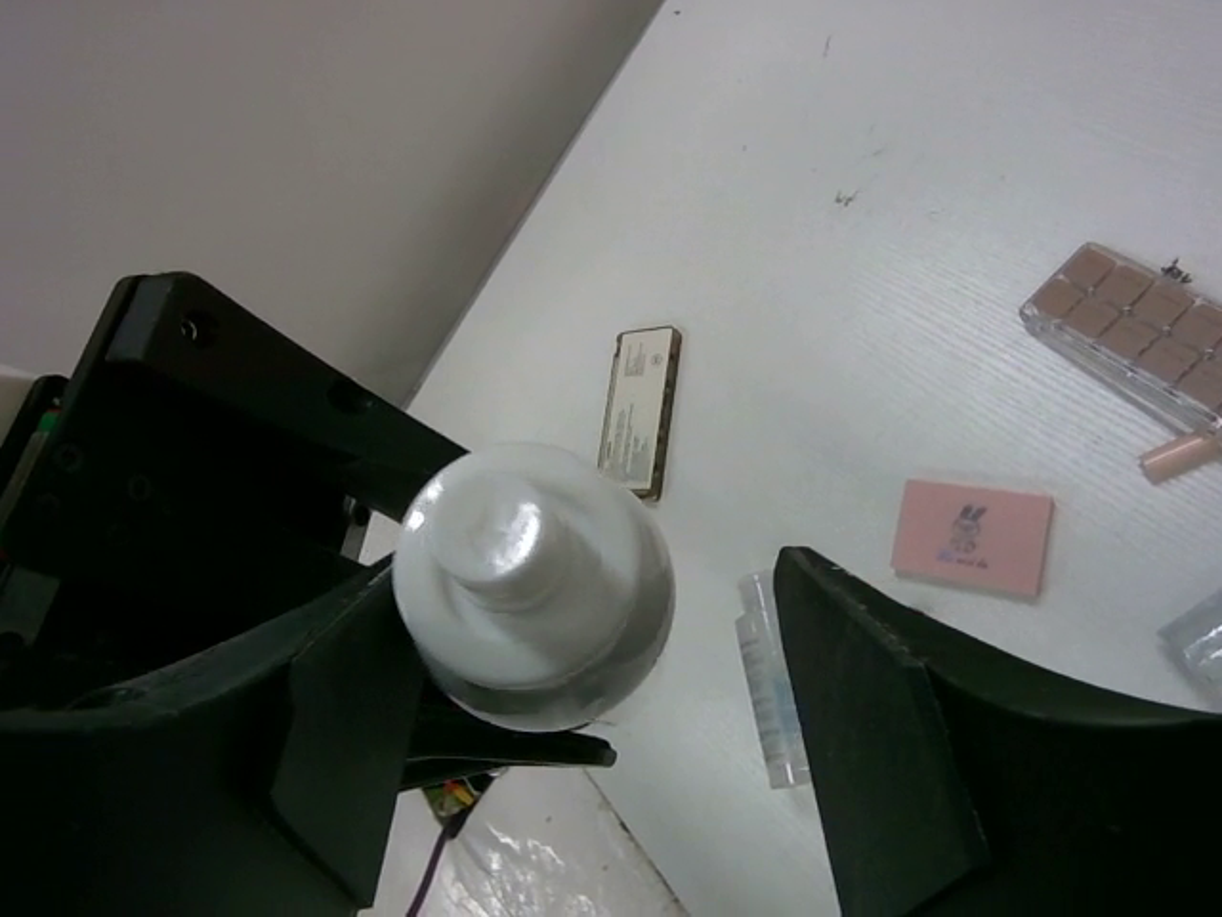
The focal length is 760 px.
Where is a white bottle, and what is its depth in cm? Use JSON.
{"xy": [531, 568], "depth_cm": 9.8}
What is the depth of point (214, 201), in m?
0.604
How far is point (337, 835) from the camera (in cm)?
10.0
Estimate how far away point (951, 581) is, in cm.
39.5
